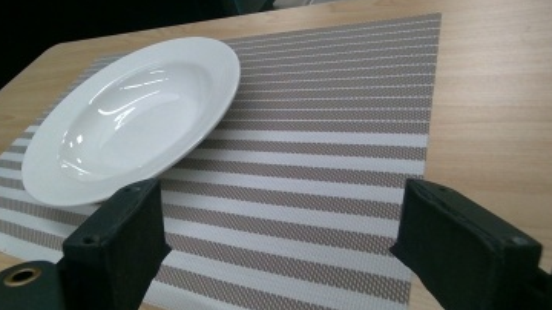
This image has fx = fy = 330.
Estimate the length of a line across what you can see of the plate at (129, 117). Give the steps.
Physical size ≈ 20.4 cm
Opposite edges: (26, 190), (233, 52)
Size in pixels = sqrt((233 - 26)^2 + (190 - 52)^2) = 249 px
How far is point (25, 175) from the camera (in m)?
0.276
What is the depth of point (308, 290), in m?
0.179
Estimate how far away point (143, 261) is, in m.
0.083
